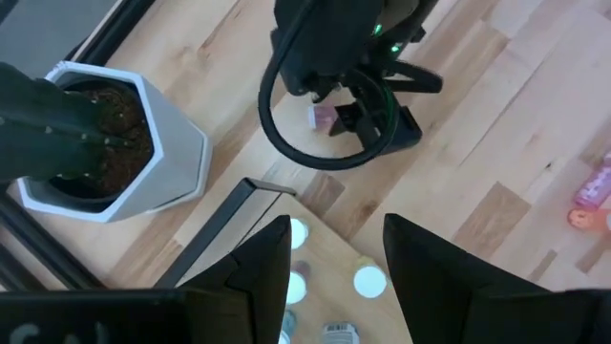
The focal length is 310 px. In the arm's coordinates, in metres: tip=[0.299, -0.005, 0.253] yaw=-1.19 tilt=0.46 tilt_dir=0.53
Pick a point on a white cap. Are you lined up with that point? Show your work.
White cap: pixel (369, 277)
Where the gripper would land: (333, 215)
Gap right in the picture ≈ 0.029 m
Gap up in the picture ≈ -0.049 m
Picture right, in the arm's axes = (cos(yaw), sin(yaw)) = (cos(-1.19), sin(-1.19)) = (0.372, -0.928)
Picture up, in the arm's axes = (-sin(yaw), cos(yaw)) = (0.928, 0.372)
Move = gap right × picture right + gap up × picture up = 0.029 × (0.372, -0.928) + (-0.049) × (0.928, 0.372) = (-0.035, -0.045) m
Target = tip + move = (0.299, -0.005) + (-0.035, -0.045) = (0.264, -0.050) m
Length of the move = √((-0.035)² + (-0.045)²) = 0.057 m
Lined up (within 0.02 m)? 0.057 ≥ 0.02, so no
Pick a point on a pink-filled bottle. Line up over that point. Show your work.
Pink-filled bottle: pixel (595, 190)
Where the gripper would land: (333, 215)
Gap right in the picture ≈ 0.283 m
Gap up in the picture ≈ 0.027 m
Picture right, in the arm's axes = (cos(yaw), sin(yaw)) = (cos(-1.19), sin(-1.19)) = (0.372, -0.928)
Picture up, in the arm's axes = (-sin(yaw), cos(yaw)) = (0.928, 0.372)
Move = gap right × picture right + gap up × picture up = 0.283 × (0.372, -0.928) + 0.027 × (0.928, 0.372) = (0.130, -0.253) m
Target = tip + move = (0.299, -0.005) + (0.130, -0.253) = (0.429, -0.258) m
Length of the move = √(0.130² + (-0.253)²) = 0.284 m
Already lined up (within 0.02 m)? 0.284 ≥ 0.02, so no
